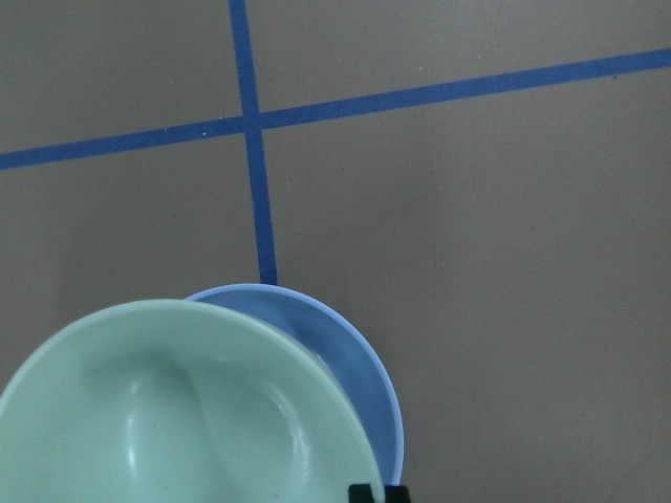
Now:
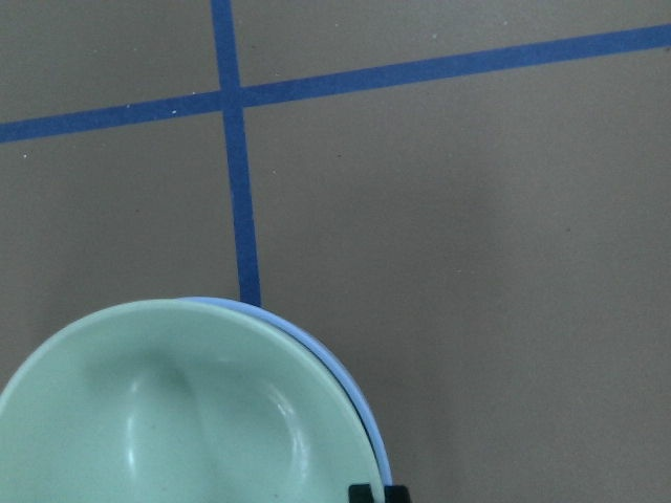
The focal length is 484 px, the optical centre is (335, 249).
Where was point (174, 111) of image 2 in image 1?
[204, 133]
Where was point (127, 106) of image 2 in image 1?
[164, 129]
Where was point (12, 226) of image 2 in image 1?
[68, 231]
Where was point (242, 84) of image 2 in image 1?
[261, 110]
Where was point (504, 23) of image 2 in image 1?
[479, 57]
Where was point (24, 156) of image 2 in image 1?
[78, 172]
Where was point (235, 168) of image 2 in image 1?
[255, 180]
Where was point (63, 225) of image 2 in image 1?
[111, 229]
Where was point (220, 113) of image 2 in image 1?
[243, 134]
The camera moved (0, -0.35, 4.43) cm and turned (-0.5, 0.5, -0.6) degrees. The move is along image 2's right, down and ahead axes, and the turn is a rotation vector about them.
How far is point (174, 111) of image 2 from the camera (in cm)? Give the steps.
Match in image 1: (204, 133)
Lens distortion: small
With the camera's turn undone = (204, 133) rotated by (0.5, -0.5, 0.6) degrees = (200, 127)
Shift in x = 200 - 174 = 26 px
Pixels from centre = 200 - 335 = -135 px
Depth = (focal length × move right - pixels from centre × move ahead) / shift = (484 × 0 - (-135) × 4.43) / 26 = (0 - (-598.05)) / 26 = 598.05 / 26 = 23.0 cm
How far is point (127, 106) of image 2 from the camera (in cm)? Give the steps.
Match in image 1: (164, 129)
Lens distortion: small
With the camera's turn undone = (164, 129) rotated by (0.5, -0.5, 0.6) degrees = (160, 122)
Shift in x = 160 - 127 = 33 px
Pixels from centre = 160 - 335 = -175 px
Depth = (focal length × move right - pixels from centre × move ahead) / shift = (484 × 0 - (-175) × 4.43) / 33 = (0 - (-775.25)) / 33 = 775.25 / 33 = 23.5 cm
